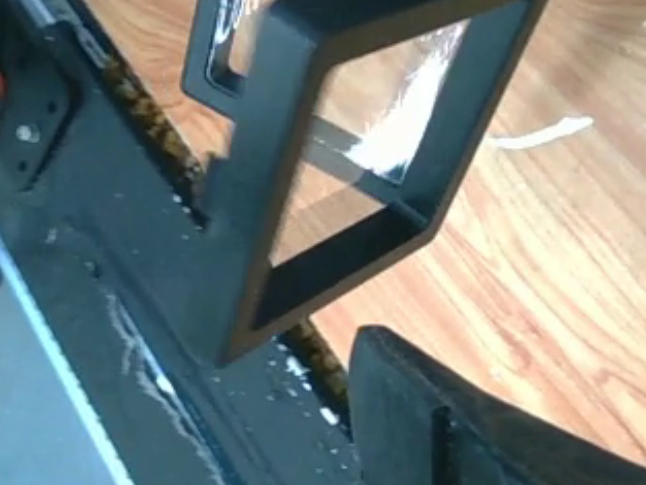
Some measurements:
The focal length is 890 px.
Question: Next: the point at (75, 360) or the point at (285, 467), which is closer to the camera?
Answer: The point at (285, 467).

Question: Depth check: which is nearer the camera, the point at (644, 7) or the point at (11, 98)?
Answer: The point at (644, 7) is the nearer one.

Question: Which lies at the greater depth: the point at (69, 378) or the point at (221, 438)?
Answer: The point at (69, 378) is more distant.

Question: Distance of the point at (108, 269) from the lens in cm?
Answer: It's roughly 42.2 cm from the lens.

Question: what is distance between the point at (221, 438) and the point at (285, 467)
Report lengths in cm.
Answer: It comes to 3.6 cm.

